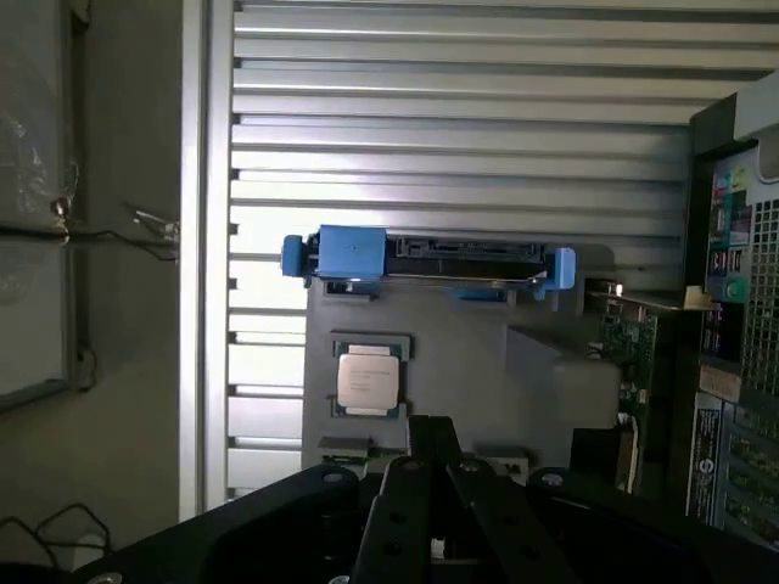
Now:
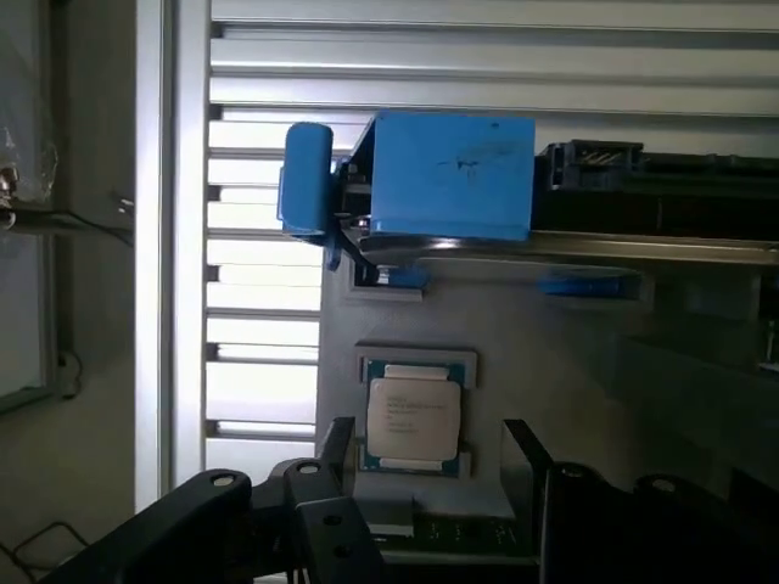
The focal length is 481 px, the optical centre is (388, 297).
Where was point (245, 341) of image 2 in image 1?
[256, 330]
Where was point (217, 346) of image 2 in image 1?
[235, 333]
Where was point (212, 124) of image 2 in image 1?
[233, 182]
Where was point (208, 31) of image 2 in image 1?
[231, 120]
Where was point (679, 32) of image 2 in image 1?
[547, 122]
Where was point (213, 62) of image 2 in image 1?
[234, 141]
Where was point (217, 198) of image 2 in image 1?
[236, 233]
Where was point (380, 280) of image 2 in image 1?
[347, 288]
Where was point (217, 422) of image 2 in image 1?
[235, 386]
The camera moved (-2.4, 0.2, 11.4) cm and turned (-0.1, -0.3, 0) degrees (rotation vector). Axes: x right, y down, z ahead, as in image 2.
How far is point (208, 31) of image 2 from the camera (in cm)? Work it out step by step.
Same point in image 1: (231, 120)
Lens distortion: small
With the camera's turn undone = (231, 120) rotated by (0.1, 0.3, 0) degrees = (234, 119)
Disparity in y = 119 - 31 = 88 px
Pixels from centre = 119 - 297 = -178 px
Depth = (focal length * move down - pixels from centre * move ahead) / disparity = (481 * 0.2 - (-178) * 11.4) / 88 = (96.2 - (-2029.2)) / 88 = 2125.4 / 88 = 24.2 cm
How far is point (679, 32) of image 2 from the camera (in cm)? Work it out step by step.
Same point in image 1: (547, 122)
Lens distortion: small
With the camera's turn undone = (547, 122) rotated by (0.1, 0.3, 0) degrees = (550, 121)
Disparity in x = 550 - 679 = -129 px
Pixels from centre = 550 - 388 = 162 px
Depth = (focal length * move right - pixels from centre * move ahead) / disparity = (481 * (-2.4) - 162 * 11.4) / (-129) = (-1154.4 - 1846.8) / (-129) = -3001.2 / (-129) = 23.3 cm
